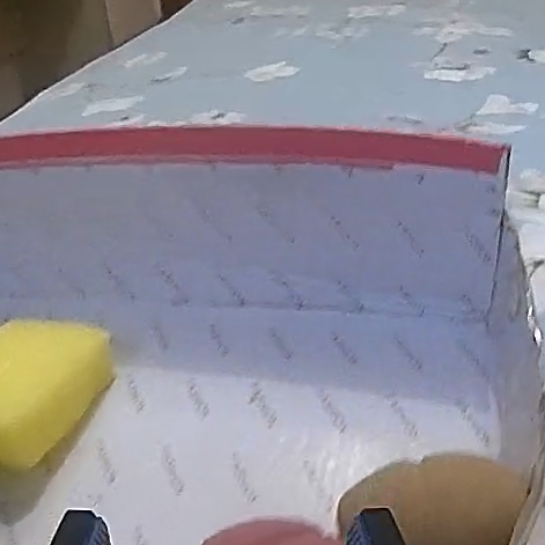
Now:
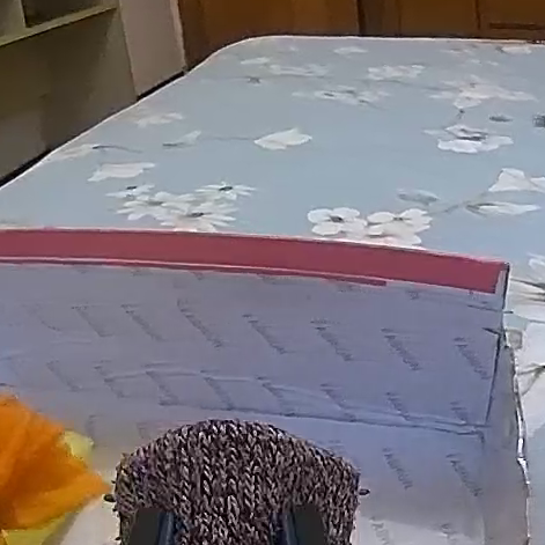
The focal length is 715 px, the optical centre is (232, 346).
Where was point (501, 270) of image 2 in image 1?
[503, 153]
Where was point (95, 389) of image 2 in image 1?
[107, 293]
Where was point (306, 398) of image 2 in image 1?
[315, 290]
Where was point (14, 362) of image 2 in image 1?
[25, 272]
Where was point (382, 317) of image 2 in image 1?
[390, 203]
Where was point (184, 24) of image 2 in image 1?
out of view
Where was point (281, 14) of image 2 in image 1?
out of view
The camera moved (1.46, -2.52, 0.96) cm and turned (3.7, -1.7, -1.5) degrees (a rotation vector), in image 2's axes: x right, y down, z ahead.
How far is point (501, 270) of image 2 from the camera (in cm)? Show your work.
Match in image 1: (503, 153)
Lens distortion: too large to triangulate
Depth by eye: about 22.0 cm
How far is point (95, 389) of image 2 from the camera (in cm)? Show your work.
Match in image 1: (107, 293)
Lens distortion: small
Corrected for the turn = (107, 293) rotated by (-3.7, 1.7, 1.5) degrees = (130, 336)
Parallax in y = 336 - 389 = -53 px
Pixels from centre = 336 - 346 = -10 px
Depth = (focal length * move down - pixels from centre * move ahead) / parallax = (715 * (-2.52) - (-10) * 0.96) / (-53) = (-1801.8 - (-9.6)) / (-53) = -1792.2 / (-53) = 33.8 cm
